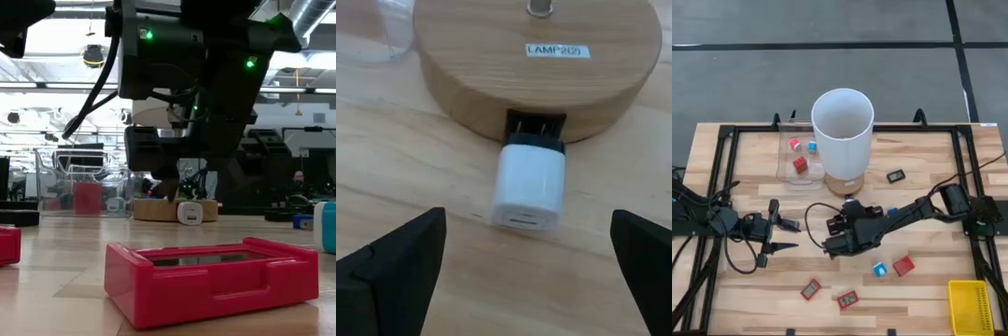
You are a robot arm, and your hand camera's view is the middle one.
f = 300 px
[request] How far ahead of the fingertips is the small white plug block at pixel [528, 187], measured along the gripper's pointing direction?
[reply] 1.9 centimeters forward.
